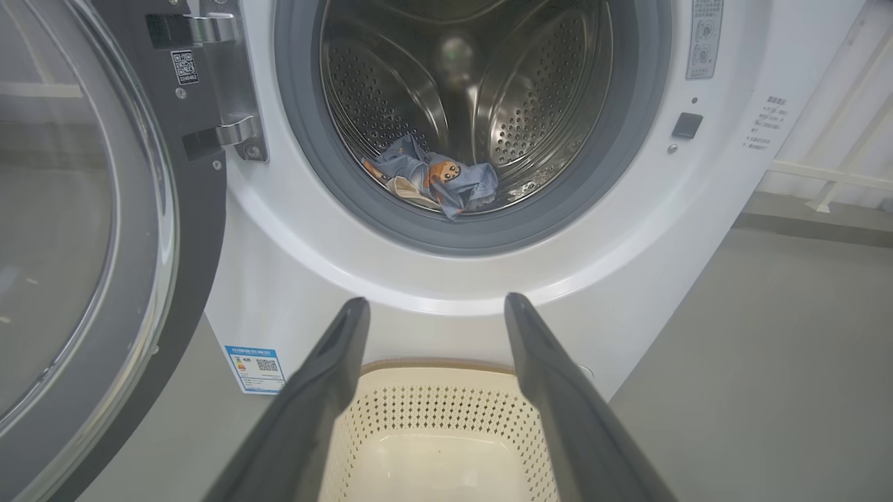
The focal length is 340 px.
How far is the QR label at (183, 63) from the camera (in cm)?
19.4
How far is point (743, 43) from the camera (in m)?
0.26
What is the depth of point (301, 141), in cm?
29.6
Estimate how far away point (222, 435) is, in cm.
44.9
